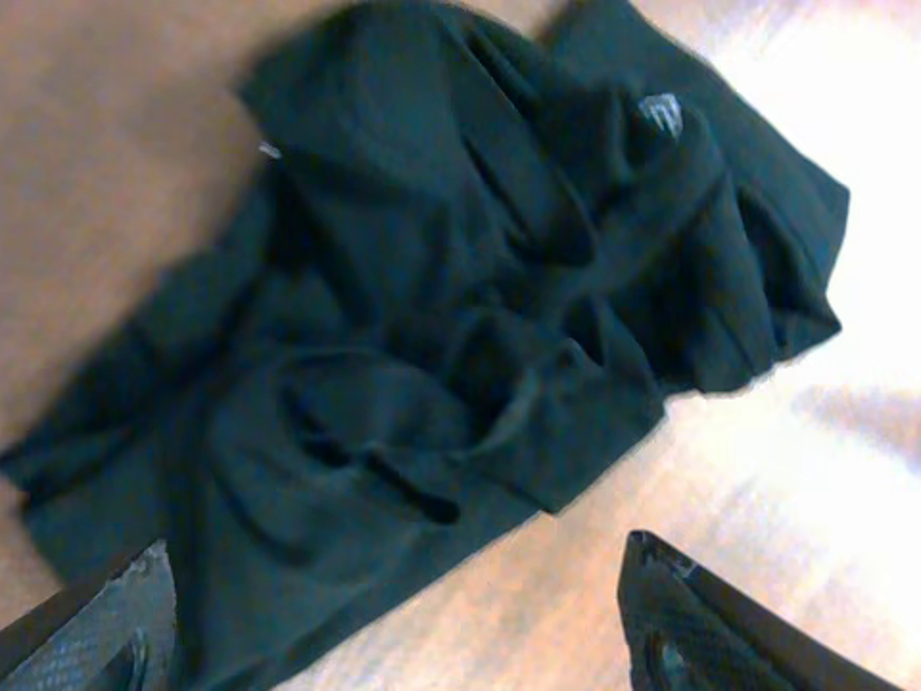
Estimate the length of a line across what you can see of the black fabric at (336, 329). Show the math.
True span ≈ 35.9 cm
Edge pixels: (29, 527), (722, 82)
Span in pixels = sqrt((722 - 29)^2 + (527 - 82)^2) = 824 px
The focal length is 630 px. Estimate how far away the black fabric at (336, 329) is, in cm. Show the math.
Distance from the camera = focal length * true span / span in pixels = 630 * 35.9 / 824 = 27.4 cm
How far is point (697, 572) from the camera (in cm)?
7.8
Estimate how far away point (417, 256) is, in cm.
24.4
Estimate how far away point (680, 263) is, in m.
0.259
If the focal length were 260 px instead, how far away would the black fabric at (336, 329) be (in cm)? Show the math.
Distance from the camera = focal length * true span / span in pixels = 260 * 35.9 / 824 = 11.3 cm
